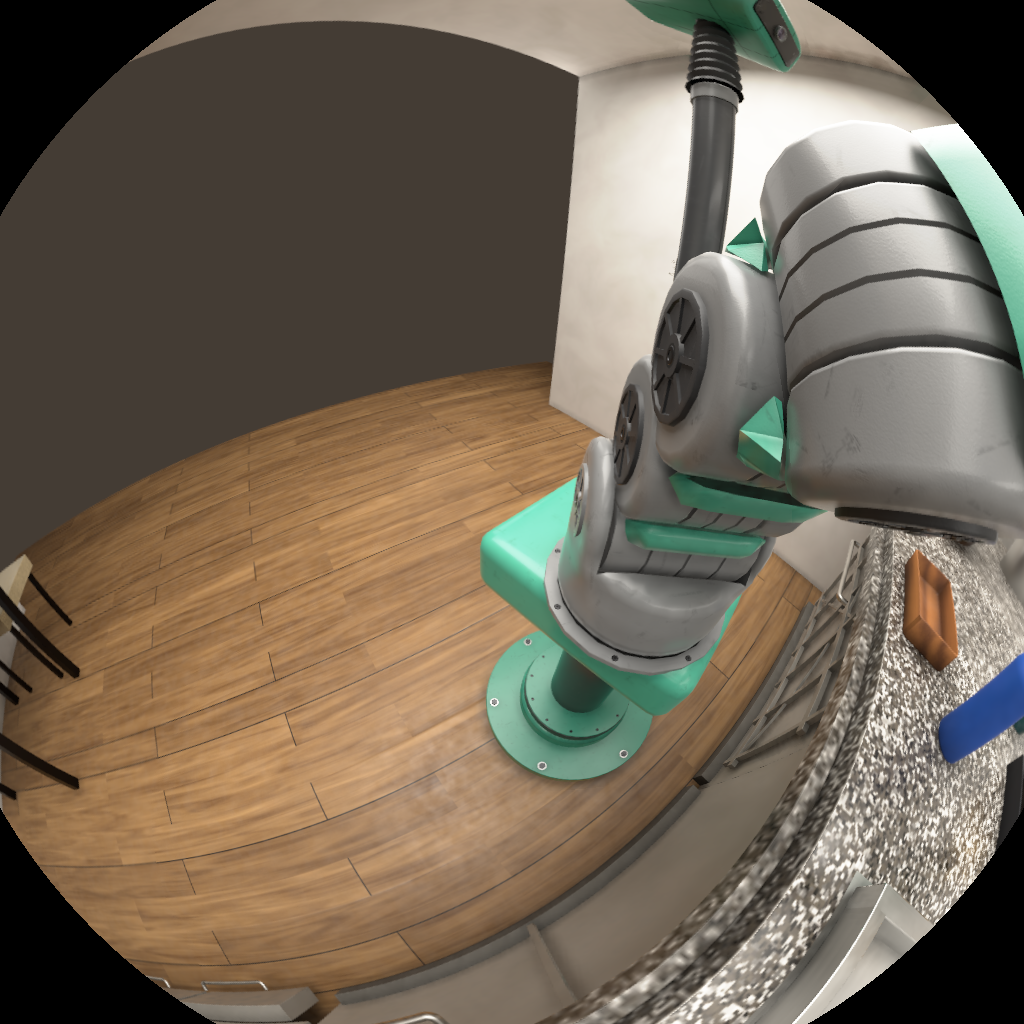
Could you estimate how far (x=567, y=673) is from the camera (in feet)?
2.565

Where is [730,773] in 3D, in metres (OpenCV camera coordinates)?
(0.605, 0.725, 0.667)

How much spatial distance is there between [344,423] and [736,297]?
272.3cm

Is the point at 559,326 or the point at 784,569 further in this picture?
the point at 559,326

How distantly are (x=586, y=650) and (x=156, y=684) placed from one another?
1.677 m

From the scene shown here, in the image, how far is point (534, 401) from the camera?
2.804m

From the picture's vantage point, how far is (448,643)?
46.08 inches

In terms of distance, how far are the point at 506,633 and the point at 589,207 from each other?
2.473 meters

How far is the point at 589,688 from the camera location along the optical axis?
75.3 cm

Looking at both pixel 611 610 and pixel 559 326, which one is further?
pixel 559 326

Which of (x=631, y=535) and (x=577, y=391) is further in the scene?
(x=577, y=391)

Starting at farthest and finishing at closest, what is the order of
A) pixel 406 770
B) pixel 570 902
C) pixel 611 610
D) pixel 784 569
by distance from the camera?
pixel 784 569, pixel 406 770, pixel 570 902, pixel 611 610

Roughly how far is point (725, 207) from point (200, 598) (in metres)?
2.012

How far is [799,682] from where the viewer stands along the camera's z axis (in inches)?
29.82

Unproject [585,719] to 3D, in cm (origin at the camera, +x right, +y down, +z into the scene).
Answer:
(20.3, 57.3, 85.6)

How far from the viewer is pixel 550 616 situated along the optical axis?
1.072ft

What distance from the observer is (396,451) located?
2.107m

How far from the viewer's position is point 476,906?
1.676 ft

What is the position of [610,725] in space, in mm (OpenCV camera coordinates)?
(273, 591, 840)

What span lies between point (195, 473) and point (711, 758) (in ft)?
10.774

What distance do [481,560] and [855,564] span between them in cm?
153.9

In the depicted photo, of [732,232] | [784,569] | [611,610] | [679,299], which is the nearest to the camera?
[679,299]

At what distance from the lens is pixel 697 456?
0.115 metres
